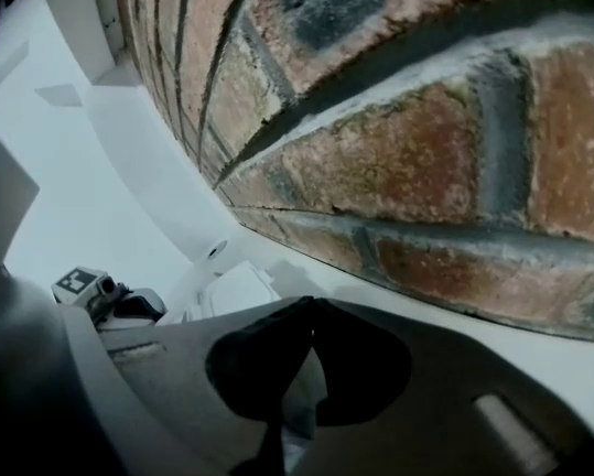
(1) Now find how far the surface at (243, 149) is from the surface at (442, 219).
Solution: 5.3 in
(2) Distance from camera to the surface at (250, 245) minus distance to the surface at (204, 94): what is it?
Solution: 8.8 in
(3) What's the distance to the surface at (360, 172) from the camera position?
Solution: 2.3 in
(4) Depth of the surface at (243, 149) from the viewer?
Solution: 4.7 in
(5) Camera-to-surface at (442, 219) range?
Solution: 1.8 in
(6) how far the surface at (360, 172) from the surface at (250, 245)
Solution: 11.3 in
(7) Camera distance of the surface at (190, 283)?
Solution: 14.6 in
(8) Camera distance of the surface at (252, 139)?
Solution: 3.9 in
